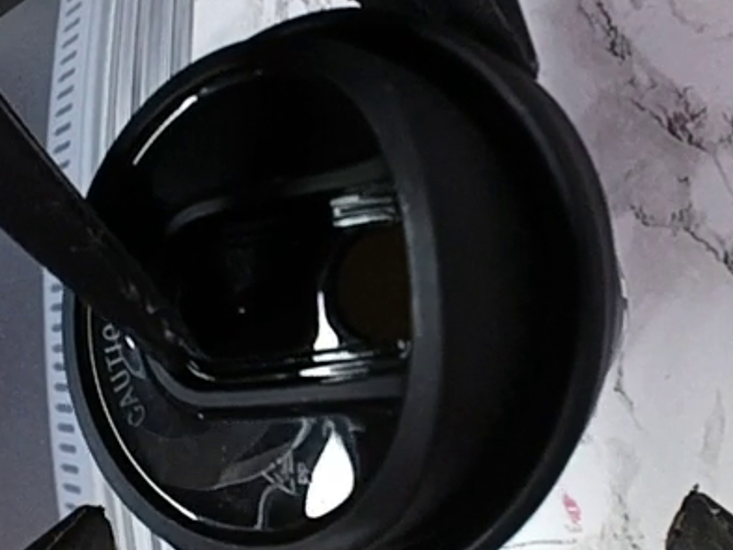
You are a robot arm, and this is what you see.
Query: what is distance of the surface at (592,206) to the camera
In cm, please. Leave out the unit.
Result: 7.2
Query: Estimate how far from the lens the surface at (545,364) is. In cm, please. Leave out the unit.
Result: 7.3
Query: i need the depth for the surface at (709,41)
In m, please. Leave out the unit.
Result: 0.158
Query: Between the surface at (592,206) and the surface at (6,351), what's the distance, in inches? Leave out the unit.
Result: 14.7
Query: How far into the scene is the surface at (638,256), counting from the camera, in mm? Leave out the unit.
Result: 168
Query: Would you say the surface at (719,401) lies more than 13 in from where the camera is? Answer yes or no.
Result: No
